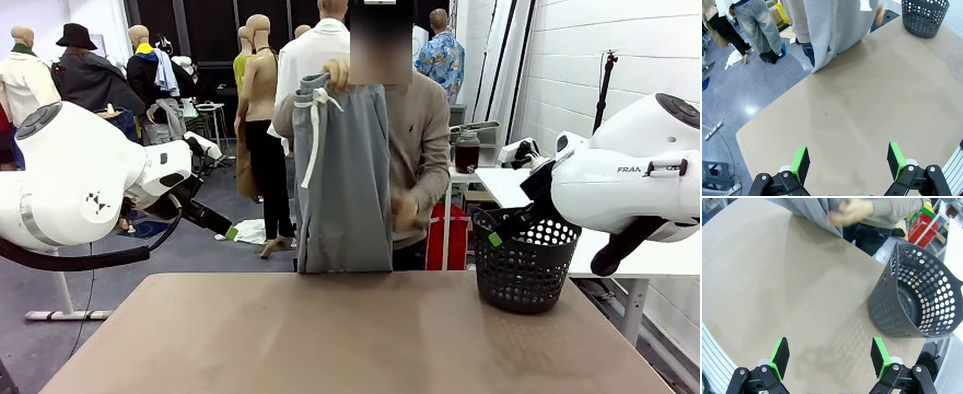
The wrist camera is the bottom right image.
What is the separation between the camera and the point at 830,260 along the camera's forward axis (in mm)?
510

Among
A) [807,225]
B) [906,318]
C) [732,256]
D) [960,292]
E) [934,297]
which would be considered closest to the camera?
[906,318]

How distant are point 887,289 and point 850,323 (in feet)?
0.603

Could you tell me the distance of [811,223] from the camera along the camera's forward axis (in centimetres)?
56.3

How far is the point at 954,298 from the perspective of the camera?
1.057 ft

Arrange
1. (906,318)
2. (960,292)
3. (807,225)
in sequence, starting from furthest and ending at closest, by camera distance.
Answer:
(807,225) > (960,292) > (906,318)

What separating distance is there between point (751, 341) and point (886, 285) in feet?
1.298

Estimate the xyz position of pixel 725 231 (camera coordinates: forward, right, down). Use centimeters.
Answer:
(50.7, -50.0, -32.5)

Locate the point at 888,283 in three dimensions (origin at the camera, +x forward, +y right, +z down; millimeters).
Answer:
(292, 116, -35)

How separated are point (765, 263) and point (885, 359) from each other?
1.621ft

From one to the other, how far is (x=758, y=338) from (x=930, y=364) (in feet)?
5.689

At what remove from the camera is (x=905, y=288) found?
48.7cm

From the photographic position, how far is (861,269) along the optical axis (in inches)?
20.21

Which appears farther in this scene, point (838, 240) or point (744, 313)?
point (838, 240)

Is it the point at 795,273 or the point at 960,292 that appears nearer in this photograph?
the point at 960,292

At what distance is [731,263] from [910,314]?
685 millimetres

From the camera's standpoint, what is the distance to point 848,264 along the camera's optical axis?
20.19 inches

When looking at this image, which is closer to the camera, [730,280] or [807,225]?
[730,280]

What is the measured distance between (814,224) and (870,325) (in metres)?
0.454

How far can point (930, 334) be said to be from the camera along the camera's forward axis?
1.123 ft

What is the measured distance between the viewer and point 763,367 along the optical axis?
8.7 cm

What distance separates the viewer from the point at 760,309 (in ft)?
1.378

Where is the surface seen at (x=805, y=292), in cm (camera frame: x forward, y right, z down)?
(45.8, -8.3, -2.4)
